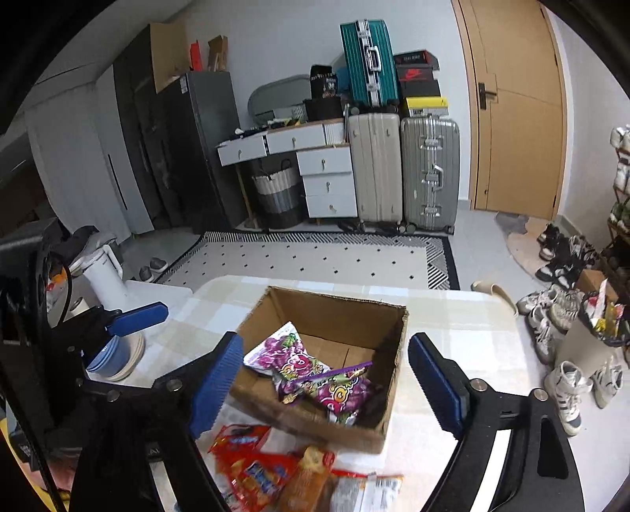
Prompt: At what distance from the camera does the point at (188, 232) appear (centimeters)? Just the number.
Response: 239.2

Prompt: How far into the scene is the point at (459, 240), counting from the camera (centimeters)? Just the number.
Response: 153.6

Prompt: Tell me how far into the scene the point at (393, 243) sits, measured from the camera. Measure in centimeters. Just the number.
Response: 161.1

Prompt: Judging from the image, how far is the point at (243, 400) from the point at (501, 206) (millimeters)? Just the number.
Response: 2446

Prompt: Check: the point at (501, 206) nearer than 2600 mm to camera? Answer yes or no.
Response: yes

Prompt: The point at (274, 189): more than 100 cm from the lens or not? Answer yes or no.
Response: yes

